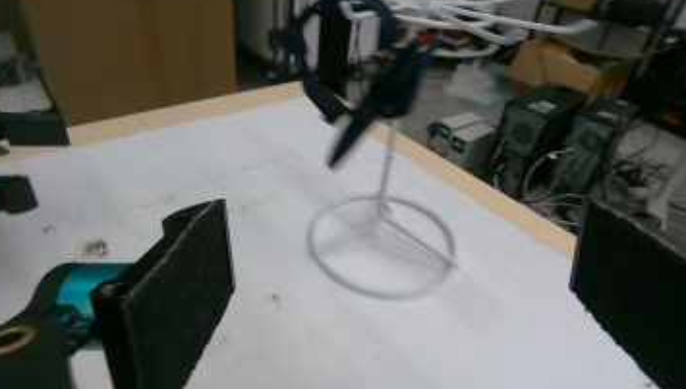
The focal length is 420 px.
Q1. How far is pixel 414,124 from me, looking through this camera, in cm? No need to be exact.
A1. Somewhere near 222 centimeters.

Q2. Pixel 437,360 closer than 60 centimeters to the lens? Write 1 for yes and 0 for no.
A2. 1

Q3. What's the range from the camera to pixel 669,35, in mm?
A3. I'd say 2233 millimeters.

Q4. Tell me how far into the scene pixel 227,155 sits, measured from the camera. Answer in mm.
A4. Its depth is about 491 millimeters.

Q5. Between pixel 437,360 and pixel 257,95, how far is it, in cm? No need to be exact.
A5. I get 51 centimeters.

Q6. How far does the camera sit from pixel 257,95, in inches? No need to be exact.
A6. It's 26 inches away.

